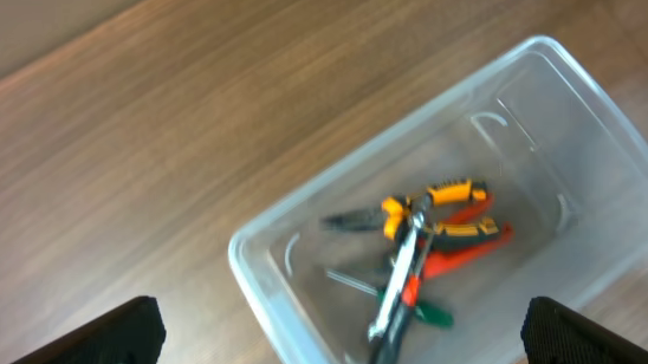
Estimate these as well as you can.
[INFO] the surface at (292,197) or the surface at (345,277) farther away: The surface at (345,277)
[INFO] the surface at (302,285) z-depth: 0.37 m
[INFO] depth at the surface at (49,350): 0.07 m
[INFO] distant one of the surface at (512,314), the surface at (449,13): The surface at (449,13)
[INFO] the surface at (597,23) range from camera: 0.41 m
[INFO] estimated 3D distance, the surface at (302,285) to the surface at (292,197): 0.12 m
